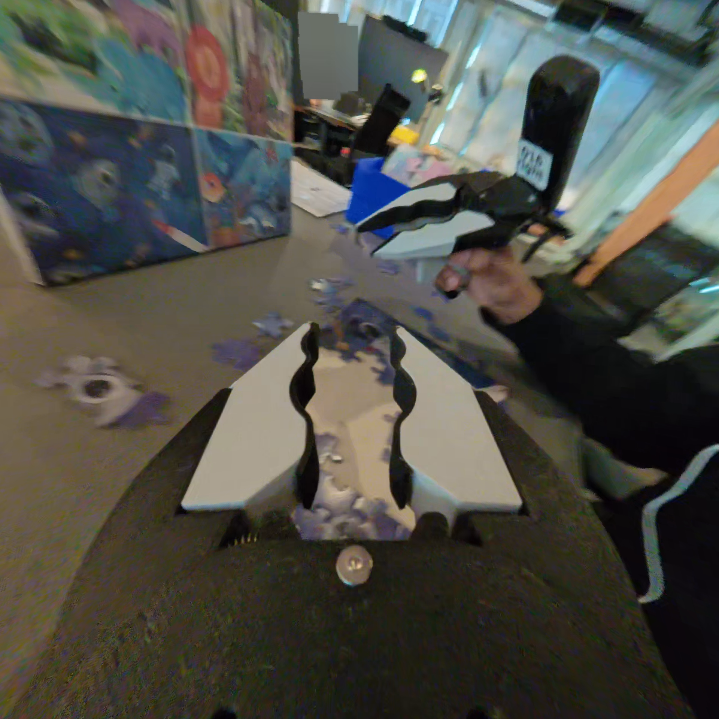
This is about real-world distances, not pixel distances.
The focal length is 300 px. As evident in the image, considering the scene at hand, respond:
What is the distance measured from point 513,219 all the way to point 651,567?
11.39 inches

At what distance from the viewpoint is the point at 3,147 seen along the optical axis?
178 millimetres

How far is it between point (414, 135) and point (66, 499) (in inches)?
181.31

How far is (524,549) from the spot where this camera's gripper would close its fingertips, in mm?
113

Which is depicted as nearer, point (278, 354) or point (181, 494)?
point (181, 494)

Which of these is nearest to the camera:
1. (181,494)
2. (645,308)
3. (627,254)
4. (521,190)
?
(181,494)

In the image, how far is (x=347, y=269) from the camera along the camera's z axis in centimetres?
43.9

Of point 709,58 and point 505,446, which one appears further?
point 709,58

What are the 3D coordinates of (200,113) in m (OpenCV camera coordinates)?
(-0.145, -0.225, 0.275)

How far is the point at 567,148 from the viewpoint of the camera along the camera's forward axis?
22.8 cm

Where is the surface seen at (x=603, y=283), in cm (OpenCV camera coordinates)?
(167.8, -52.5, 207.8)

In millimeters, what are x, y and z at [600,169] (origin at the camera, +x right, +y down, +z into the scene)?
(3829, -3026, 4793)

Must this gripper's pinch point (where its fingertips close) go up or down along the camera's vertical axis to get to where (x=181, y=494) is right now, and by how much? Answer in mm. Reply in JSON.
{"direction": "down", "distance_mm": 43}

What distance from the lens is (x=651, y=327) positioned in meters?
3.971

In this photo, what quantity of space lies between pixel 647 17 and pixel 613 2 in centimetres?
43.9

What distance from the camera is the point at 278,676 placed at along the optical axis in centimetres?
3.9

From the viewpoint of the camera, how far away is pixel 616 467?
0.414 m

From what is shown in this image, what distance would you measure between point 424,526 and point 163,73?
1.182 feet

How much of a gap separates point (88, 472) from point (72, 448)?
0.017 metres

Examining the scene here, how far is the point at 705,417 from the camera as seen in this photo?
0.291 metres

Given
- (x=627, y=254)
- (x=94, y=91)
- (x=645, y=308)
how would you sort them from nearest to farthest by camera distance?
(x=94, y=91), (x=645, y=308), (x=627, y=254)

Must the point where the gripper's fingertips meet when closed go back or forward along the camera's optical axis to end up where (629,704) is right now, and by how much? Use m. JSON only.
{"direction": "back", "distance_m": 0.115}

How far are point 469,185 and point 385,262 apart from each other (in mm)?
250

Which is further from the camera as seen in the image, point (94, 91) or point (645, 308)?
point (645, 308)

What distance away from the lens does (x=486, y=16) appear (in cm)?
497.9

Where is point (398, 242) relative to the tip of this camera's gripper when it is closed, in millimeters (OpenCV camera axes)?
(30, -77, 84)

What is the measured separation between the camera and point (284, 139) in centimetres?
37.6
